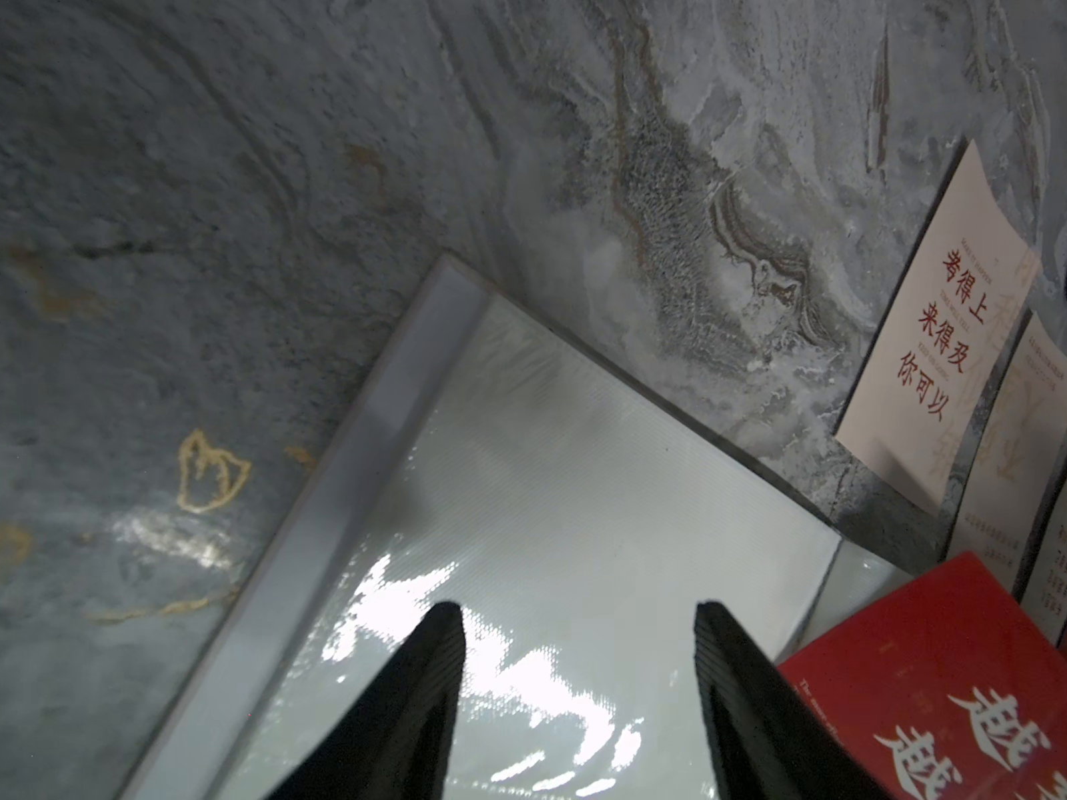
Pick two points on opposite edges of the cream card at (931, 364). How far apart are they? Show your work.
True span ≈ 14.1 cm
Endpoints: (884, 479), (997, 207)
Span in pixels = √((997 - 884)² + (479 - 207)²) = 295 px
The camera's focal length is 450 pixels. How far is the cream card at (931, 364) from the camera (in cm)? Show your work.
Distance from the camera = focal length × true span / span in pixels = 450 × 14.1 / 295 = 21.5 cm
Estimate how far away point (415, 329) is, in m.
0.111
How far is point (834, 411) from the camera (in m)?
0.189
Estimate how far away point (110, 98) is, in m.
0.085
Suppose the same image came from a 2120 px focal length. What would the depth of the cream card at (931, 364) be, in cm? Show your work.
Distance from the camera = focal length × true span / span in pixels = 2120 × 14.1 / 295 = 101.3 cm
